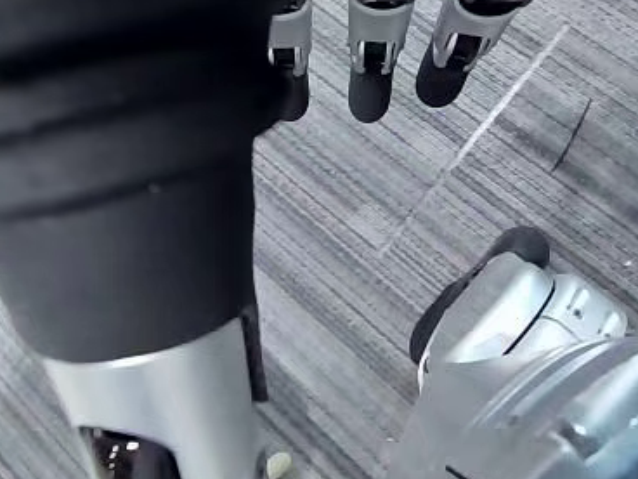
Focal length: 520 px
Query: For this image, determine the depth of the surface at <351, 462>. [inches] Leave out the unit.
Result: 25.5
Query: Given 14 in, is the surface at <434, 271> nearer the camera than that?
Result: No
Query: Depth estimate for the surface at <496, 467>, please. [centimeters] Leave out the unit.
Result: 13.8
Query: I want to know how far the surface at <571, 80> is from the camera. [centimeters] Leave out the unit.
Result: 60.9
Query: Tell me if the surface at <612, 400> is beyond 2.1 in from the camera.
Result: Yes
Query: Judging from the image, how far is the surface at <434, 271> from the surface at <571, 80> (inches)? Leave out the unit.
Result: 10.3
